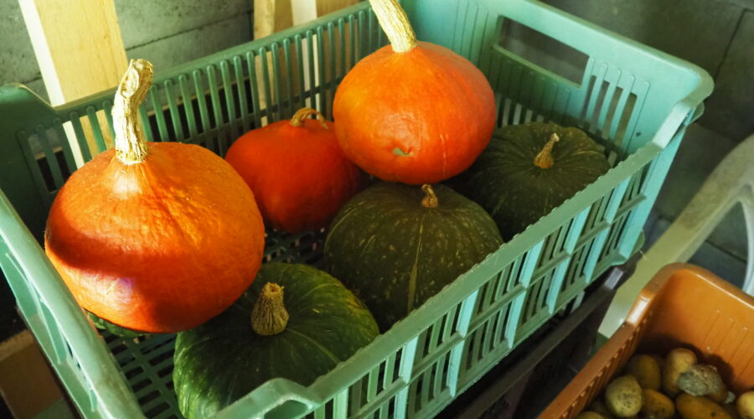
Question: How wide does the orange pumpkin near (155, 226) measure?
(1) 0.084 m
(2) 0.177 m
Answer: (2)

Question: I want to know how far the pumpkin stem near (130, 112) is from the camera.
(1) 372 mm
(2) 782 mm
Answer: (2)

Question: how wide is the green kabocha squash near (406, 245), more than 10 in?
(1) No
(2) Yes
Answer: (1)

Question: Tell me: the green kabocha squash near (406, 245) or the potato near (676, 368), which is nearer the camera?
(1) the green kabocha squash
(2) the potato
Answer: (1)

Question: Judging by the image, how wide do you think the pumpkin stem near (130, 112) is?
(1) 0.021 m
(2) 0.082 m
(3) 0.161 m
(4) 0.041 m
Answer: (1)

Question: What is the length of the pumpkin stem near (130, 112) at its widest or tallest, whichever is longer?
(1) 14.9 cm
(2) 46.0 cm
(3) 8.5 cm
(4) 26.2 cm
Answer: (3)

